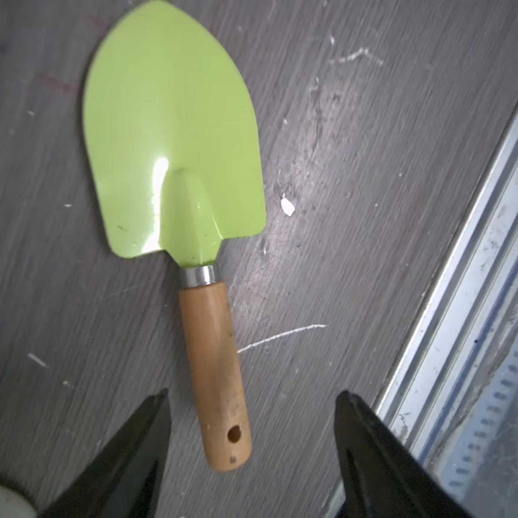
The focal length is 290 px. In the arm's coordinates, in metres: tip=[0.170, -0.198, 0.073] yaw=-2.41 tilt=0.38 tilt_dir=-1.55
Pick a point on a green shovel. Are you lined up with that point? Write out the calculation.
Green shovel: pixel (168, 110)
Where the gripper would land: (226, 354)
Gap right in the picture ≈ -0.020 m
Gap up in the picture ≈ 0.097 m
Picture right, in the arm's axes = (cos(yaw), sin(yaw)) = (cos(-2.41), sin(-2.41)) = (-0.744, -0.668)
Picture up, in the arm's axes = (-sin(yaw), cos(yaw)) = (0.668, -0.744)
Move = gap right × picture right + gap up × picture up = -0.020 × (-0.744, -0.668) + 0.097 × (0.668, -0.744) = (0.080, -0.059) m
New position = tip + move = (0.170, -0.198) + (0.080, -0.059) = (0.250, -0.257) m
Length of the move = √(0.080² + (-0.059)²) = 0.099 m
Lined up (within 0.02 m)? 0.099 ≥ 0.02, so no
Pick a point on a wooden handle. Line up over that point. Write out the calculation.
Wooden handle: pixel (203, 303)
Where the gripper would land: (226, 354)
Gap right in the picture ≈ -0.010 m
Gap up in the picture ≈ 0.022 m
Picture right, in the arm's axes = (cos(yaw), sin(yaw)) = (cos(-2.41), sin(-2.41)) = (-0.744, -0.668)
Picture up, in the arm's axes = (-sin(yaw), cos(yaw)) = (0.668, -0.744)
Move = gap right × picture right + gap up × picture up = -0.010 × (-0.744, -0.668) + 0.022 × (0.668, -0.744) = (0.022, -0.010) m
New position = tip + move = (0.170, -0.198) + (0.022, -0.010) = (0.192, -0.208) m
Length of the move = √(0.022² + (-0.010)²) = 0.024 m
Already lined up (within 0.02 m)? 0.024 ≥ 0.02, so no
